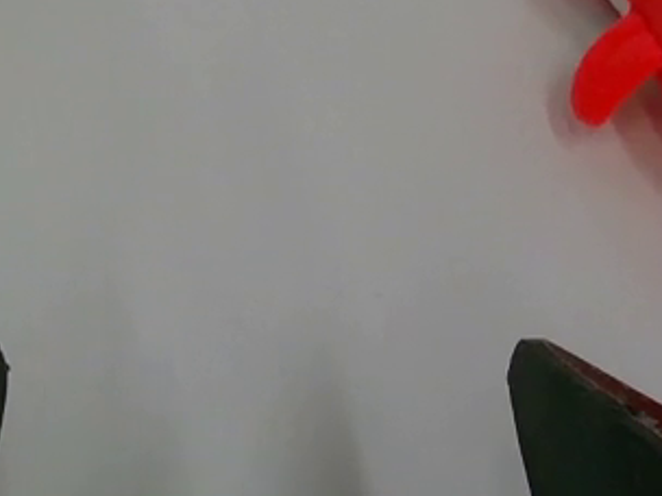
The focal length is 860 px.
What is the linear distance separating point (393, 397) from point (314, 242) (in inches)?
2.25

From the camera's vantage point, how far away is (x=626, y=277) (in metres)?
0.28

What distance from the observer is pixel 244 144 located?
0.30m

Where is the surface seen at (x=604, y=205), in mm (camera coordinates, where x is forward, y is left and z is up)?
(297, -93, 14)

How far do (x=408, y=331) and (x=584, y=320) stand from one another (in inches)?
2.21

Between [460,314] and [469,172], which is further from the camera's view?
[469,172]

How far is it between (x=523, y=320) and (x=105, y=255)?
13.3 cm

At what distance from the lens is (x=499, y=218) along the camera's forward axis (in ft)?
0.95

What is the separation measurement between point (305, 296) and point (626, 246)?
0.357 feet

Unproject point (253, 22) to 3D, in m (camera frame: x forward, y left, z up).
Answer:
(0.328, 0.030, 0.087)

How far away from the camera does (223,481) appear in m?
0.23

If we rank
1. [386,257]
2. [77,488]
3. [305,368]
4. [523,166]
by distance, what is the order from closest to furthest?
[77,488]
[305,368]
[386,257]
[523,166]

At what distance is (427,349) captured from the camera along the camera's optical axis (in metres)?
0.26

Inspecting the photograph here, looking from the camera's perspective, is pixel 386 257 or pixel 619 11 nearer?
pixel 386 257

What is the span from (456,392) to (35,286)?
0.432 ft

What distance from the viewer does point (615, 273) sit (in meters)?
0.28

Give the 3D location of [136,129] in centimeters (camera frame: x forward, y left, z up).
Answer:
(29.5, 6.8, 4.1)

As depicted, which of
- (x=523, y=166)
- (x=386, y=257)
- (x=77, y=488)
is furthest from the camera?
(x=523, y=166)

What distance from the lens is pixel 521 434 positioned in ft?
0.49

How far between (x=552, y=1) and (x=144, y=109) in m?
0.17

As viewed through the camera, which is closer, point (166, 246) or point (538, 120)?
point (166, 246)

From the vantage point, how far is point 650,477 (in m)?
0.10

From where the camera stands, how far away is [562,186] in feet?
0.98
